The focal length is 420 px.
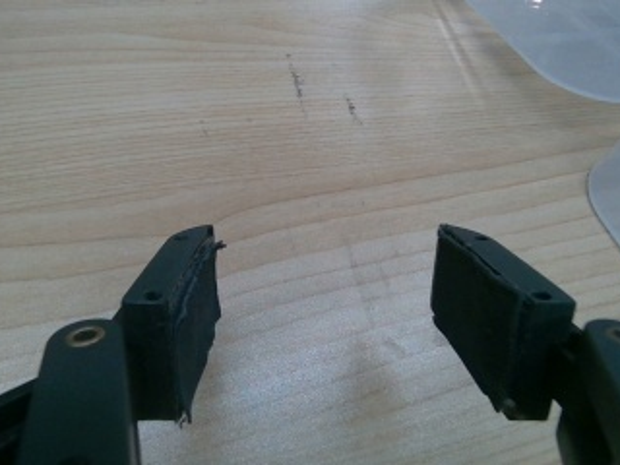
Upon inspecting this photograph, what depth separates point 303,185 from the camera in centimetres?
16.2

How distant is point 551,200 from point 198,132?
0.476 feet

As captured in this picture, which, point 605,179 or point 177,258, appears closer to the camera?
point 177,258

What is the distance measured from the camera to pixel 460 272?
8.8 centimetres

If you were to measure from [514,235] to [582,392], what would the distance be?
108mm

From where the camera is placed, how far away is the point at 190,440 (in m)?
0.112

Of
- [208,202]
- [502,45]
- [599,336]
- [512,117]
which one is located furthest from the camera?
[502,45]

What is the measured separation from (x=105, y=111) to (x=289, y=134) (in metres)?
0.077

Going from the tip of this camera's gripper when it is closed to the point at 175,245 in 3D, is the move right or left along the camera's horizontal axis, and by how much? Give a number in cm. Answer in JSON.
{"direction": "left", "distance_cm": 3.0}

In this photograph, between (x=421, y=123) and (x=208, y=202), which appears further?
(x=421, y=123)

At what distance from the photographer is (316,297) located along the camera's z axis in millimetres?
139

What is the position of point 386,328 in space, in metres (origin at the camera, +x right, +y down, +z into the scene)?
(0.024, 0.031, 0.137)

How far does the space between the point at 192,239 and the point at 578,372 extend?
0.073 metres

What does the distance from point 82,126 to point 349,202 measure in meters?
0.111

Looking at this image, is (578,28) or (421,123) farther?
(578,28)

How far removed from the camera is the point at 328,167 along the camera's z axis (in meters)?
0.169

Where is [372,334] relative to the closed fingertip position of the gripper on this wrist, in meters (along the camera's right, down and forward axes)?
(0.018, 0.025, 0.022)

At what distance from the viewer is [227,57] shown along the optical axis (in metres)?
0.195

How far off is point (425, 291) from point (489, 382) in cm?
6.6

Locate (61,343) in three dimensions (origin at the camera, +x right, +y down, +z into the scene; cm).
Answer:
(-3.8, 1.7, 6.2)

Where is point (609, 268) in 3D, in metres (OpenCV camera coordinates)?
(0.110, 0.013, 0.161)

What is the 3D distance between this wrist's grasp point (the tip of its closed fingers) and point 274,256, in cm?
3.4

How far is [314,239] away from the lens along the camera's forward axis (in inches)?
5.93

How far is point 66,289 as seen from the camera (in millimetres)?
128

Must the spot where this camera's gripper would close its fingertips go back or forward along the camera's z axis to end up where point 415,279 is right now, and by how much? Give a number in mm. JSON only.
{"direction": "forward", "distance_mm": 34}

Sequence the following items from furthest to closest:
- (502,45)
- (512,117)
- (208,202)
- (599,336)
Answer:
1. (502,45)
2. (512,117)
3. (208,202)
4. (599,336)

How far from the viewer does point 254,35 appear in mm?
206
